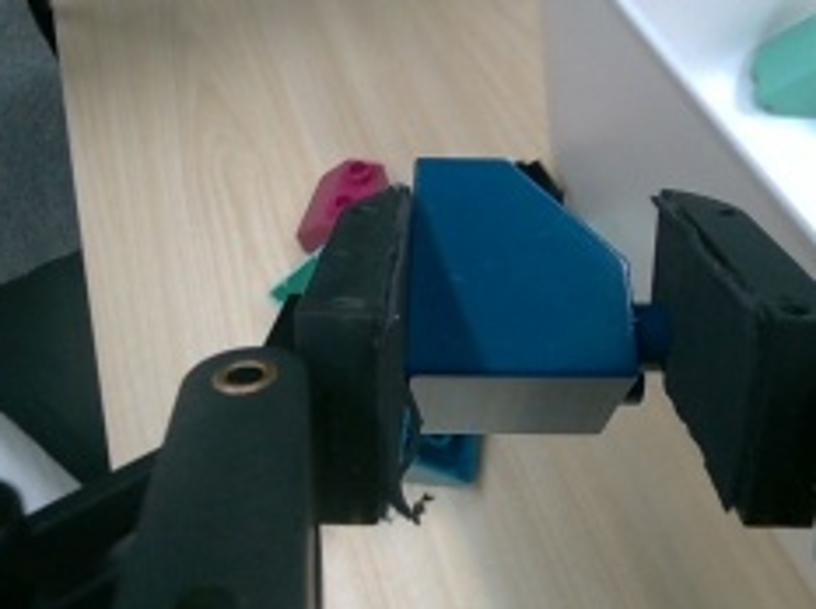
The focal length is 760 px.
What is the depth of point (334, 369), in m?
0.072
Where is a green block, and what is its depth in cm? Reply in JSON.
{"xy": [807, 82], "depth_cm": 31.0}
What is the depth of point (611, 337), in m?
0.095
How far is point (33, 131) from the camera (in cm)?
122.3
